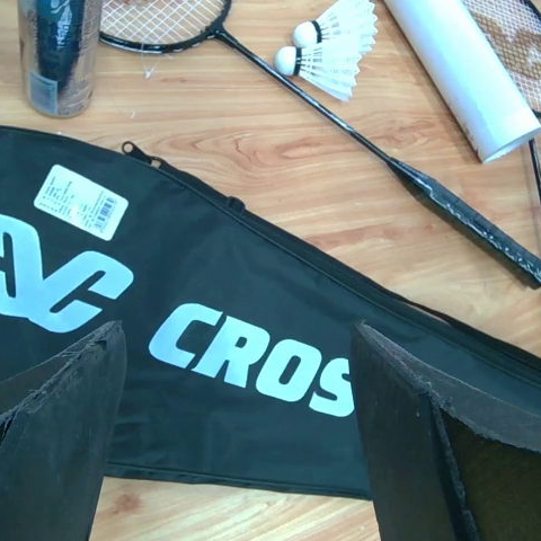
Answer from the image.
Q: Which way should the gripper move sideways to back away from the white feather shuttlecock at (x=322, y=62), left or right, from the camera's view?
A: left
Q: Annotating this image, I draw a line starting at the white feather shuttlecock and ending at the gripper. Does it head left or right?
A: left
